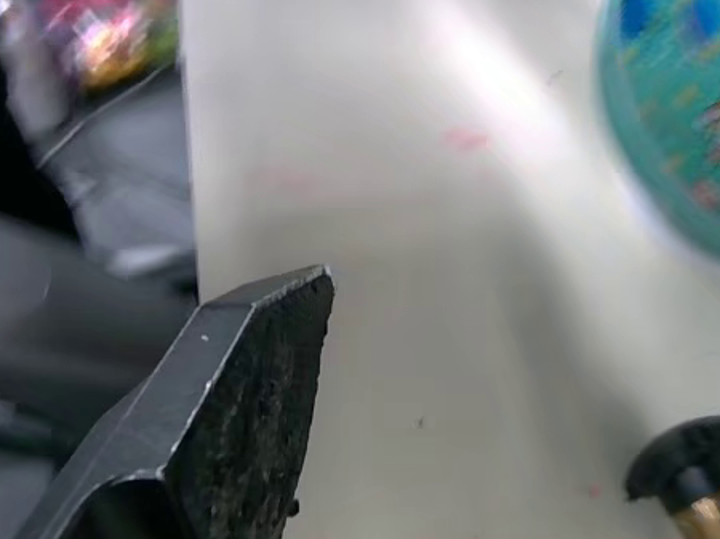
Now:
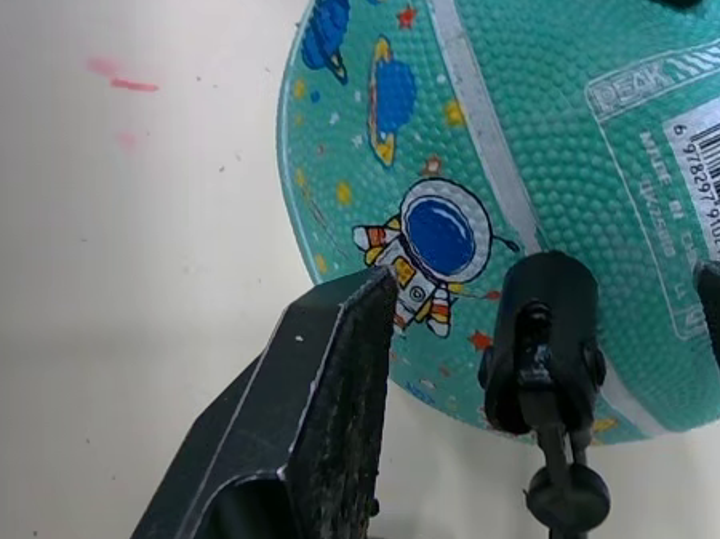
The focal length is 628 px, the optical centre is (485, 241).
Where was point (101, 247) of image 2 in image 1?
[480, 249]
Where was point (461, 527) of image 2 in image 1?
out of view
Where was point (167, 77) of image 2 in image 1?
[480, 135]
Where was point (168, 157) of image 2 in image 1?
[500, 184]
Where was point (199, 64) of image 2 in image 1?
[496, 121]
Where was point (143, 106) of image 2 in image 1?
[472, 156]
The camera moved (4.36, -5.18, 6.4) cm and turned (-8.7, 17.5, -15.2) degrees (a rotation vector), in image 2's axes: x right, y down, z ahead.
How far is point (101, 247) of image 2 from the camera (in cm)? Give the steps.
In image 1: (480, 249)
Lens distortion: small
With the camera's turn undone = (480, 249) rotated by (8.7, -17.5, 15.2) degrees = (294, 123)
Shift in x = 294 − 101 = 193 px
Pixels from centre = 294 − 485 = -191 px
Depth = (focal length × move right − pixels from centre × move ahead) ÷ shift = (628 × 4.36 − (-191) × 6.4) ÷ 193 = (2738.08 − (-1222.4)) ÷ 193 = 3960.48 ÷ 193 = 20.5 cm
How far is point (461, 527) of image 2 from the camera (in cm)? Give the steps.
In image 1: out of view, so can't triangulate
Depth by eye ≈ 21.7 cm
